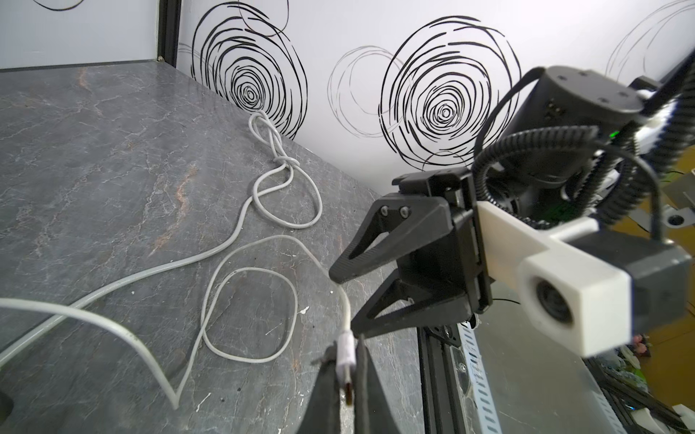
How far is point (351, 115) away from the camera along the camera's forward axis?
24.90 inches

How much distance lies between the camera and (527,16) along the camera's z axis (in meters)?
0.481

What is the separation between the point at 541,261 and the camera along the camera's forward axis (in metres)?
0.108

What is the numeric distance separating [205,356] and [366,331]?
18.1 cm

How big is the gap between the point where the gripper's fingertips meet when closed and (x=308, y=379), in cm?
21.2

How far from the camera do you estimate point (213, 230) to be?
1.101 feet

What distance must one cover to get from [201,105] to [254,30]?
0.214 meters

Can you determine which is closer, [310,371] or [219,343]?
[219,343]

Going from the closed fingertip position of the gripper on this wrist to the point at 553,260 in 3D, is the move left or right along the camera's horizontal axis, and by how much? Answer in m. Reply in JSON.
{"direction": "right", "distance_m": 0.090}

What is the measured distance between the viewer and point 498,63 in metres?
0.528

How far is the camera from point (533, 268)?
11.1cm

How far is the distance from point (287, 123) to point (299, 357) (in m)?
0.567

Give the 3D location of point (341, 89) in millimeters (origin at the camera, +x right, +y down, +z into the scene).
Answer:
(-9, -303, 606)

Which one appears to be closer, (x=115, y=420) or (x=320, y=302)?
(x=115, y=420)

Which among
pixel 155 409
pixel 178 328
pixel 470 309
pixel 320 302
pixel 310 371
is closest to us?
pixel 470 309

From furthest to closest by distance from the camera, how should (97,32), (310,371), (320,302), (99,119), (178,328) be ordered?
(97,32) → (99,119) → (320,302) → (310,371) → (178,328)

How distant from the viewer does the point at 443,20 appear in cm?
50.7

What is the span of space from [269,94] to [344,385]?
69.9cm

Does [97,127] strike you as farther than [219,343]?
Yes

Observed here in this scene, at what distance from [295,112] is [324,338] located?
1.792 feet

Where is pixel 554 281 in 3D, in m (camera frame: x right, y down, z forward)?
(0.087, 0.024, 0.101)

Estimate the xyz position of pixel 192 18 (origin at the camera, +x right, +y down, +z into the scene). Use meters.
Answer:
(-0.365, -0.450, 0.581)

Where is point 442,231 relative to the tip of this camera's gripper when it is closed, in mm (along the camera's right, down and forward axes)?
(59, -43, 52)

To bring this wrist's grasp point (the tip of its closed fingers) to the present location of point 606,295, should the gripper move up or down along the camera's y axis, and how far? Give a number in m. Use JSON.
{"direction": "up", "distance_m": 0.025}

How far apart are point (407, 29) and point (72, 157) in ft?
2.007

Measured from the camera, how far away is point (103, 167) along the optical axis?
1.046 feet

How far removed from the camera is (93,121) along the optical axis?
36.1 cm
